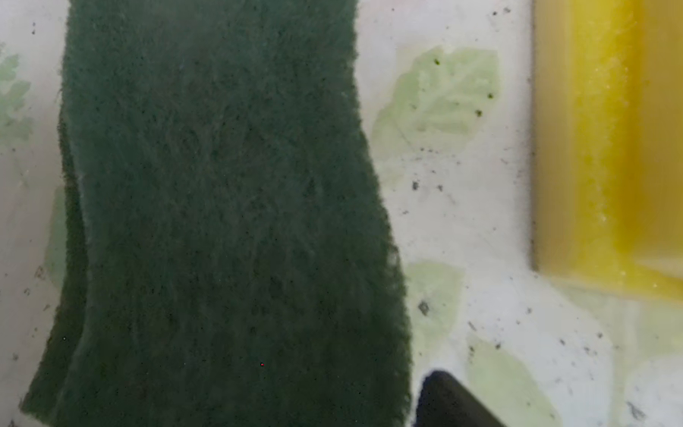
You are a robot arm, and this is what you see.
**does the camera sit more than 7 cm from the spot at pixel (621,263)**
Yes.

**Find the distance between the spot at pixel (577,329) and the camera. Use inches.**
7 in.

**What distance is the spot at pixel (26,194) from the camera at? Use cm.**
13 cm.

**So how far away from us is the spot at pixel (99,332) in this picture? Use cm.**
9 cm.

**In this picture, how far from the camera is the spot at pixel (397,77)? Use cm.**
18 cm.

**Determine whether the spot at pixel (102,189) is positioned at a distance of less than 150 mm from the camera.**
Yes.

